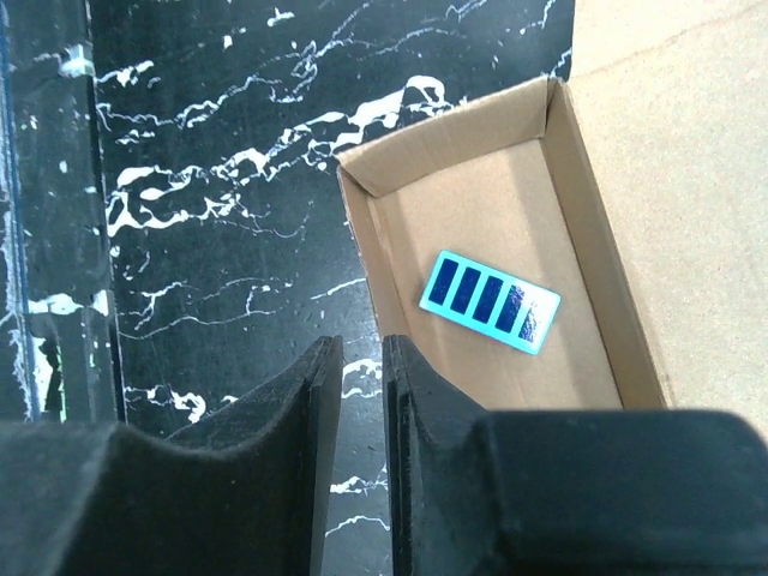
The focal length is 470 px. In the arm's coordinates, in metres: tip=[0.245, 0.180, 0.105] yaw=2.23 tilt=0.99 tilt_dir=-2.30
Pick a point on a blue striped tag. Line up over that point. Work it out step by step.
Blue striped tag: pixel (496, 300)
Where the gripper would land: (412, 340)
Error right in the image: about 0.041 m
Error up in the image: about 0.017 m
Image right, in the arm's axes = (cos(yaw), sin(yaw)) = (cos(2.23), sin(2.23)) = (-0.612, 0.790)
Image up, in the arm's axes = (-sin(yaw), cos(yaw)) = (-0.790, -0.612)
Move = error right * image right + error up * image up = 0.041 * (-0.612, 0.790) + 0.017 * (-0.790, -0.612) = (-0.039, 0.022) m
Goal = tip + move = (0.245, 0.180) + (-0.039, 0.022) = (0.206, 0.202) m
Length of the move = sqrt((-0.039)^2 + 0.022^2) = 0.045 m
Lined up already (within 0.02 m)? 0.045 >= 0.02, so no
